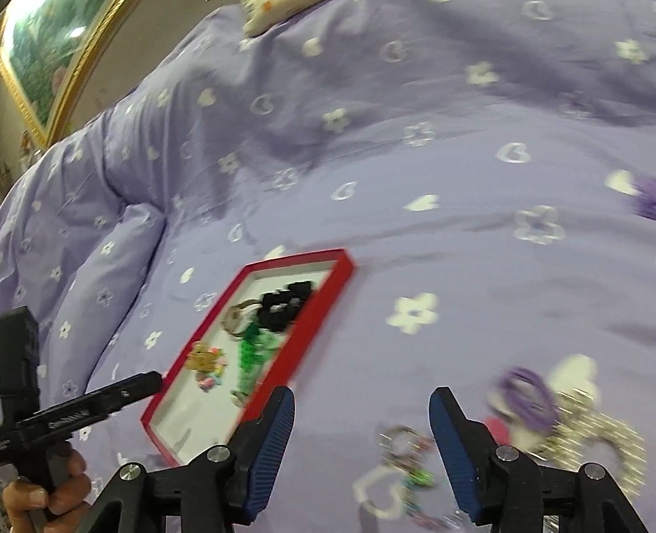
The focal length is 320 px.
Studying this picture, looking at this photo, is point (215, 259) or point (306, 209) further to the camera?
point (215, 259)

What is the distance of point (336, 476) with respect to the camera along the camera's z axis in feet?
0.601

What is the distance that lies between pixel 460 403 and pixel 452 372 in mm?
25

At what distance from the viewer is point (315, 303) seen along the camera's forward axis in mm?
307

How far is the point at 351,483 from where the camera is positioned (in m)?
0.174

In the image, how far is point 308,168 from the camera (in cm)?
53.7

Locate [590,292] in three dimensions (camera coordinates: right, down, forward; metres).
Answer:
(0.195, 0.012, 0.177)

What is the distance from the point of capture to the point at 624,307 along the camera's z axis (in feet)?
0.494

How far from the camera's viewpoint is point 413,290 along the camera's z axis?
280mm

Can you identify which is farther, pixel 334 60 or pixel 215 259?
pixel 215 259

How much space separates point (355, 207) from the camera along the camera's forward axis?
1.390ft

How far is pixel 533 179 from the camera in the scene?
0.963 feet

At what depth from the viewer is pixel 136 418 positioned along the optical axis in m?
0.375

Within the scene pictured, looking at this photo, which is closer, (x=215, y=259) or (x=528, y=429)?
(x=528, y=429)

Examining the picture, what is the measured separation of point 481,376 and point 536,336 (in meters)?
0.051

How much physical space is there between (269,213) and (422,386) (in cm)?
42.0

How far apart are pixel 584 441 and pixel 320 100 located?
21.97 inches

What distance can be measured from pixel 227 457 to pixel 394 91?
20.19 inches

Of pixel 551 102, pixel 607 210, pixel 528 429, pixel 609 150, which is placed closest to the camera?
pixel 528 429

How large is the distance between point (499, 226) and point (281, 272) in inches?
11.48

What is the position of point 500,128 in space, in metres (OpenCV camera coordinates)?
(0.226, -0.198, 0.359)

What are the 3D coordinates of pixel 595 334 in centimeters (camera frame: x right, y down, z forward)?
(18.0, 4.0, 15.5)

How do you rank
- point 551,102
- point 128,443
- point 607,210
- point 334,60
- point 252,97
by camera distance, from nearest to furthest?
point 607,210
point 551,102
point 128,443
point 334,60
point 252,97
